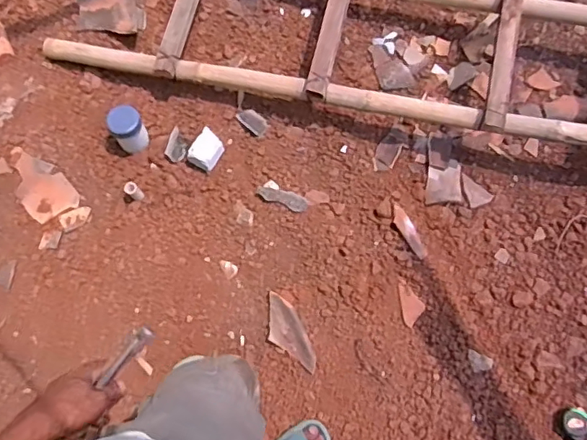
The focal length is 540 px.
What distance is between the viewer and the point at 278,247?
4.911 ft

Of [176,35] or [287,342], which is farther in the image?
[176,35]

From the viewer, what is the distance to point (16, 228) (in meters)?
1.541

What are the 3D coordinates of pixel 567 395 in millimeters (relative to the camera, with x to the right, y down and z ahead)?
(689, 442, 1360)

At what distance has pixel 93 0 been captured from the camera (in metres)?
1.682

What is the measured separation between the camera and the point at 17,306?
4.871 feet

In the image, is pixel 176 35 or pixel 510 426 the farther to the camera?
pixel 176 35

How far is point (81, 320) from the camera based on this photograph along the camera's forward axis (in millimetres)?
1471

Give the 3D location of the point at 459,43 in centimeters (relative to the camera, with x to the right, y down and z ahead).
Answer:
(50.4, -53.4, 163.8)

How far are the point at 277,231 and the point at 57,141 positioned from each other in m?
0.724

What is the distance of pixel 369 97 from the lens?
1464 millimetres

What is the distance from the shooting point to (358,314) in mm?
1443

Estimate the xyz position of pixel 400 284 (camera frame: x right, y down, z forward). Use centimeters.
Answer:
(28.8, 17.4, 145.6)

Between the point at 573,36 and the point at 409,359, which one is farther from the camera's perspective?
the point at 573,36

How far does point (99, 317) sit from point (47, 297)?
0.527 ft

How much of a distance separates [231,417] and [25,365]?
950mm

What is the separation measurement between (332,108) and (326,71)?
0.539 ft

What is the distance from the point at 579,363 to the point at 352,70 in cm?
100.7

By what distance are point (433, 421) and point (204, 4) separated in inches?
54.65

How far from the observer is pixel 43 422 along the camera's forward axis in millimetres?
546

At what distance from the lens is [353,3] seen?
170.5 cm
